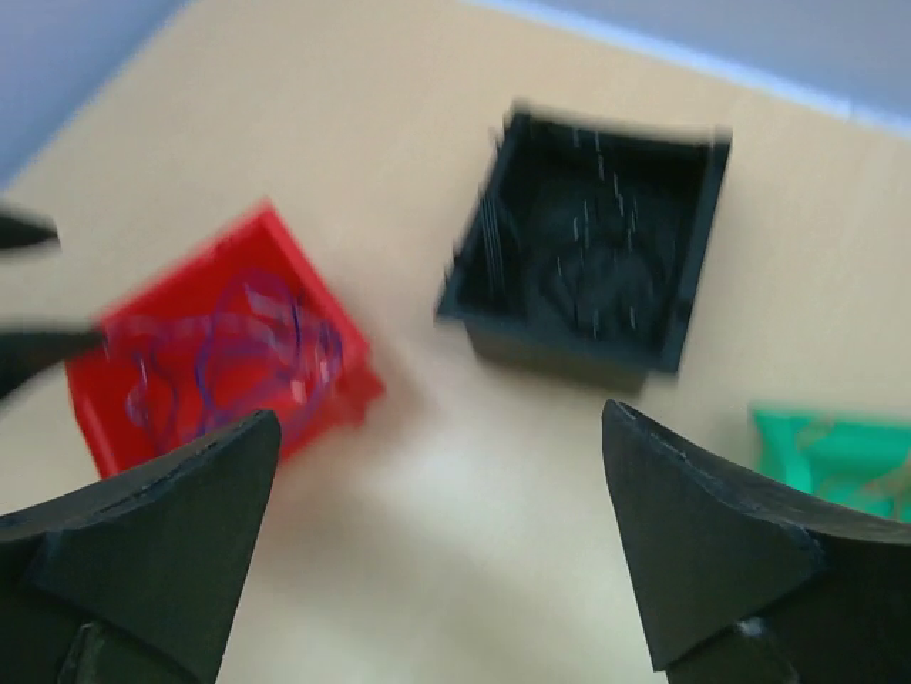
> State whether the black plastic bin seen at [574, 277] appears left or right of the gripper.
Right.
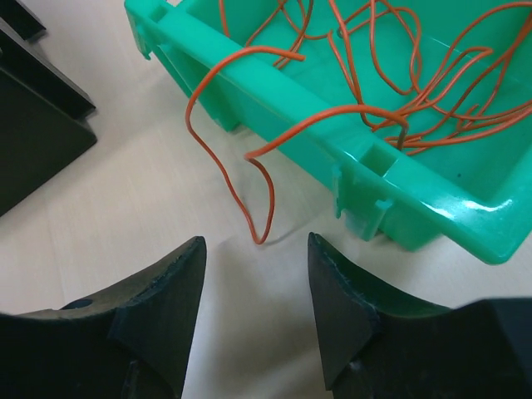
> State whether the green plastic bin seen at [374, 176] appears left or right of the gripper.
Right.
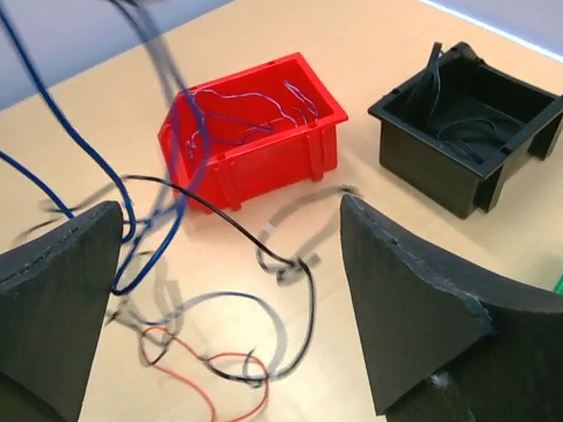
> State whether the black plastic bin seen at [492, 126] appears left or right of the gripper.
Right.
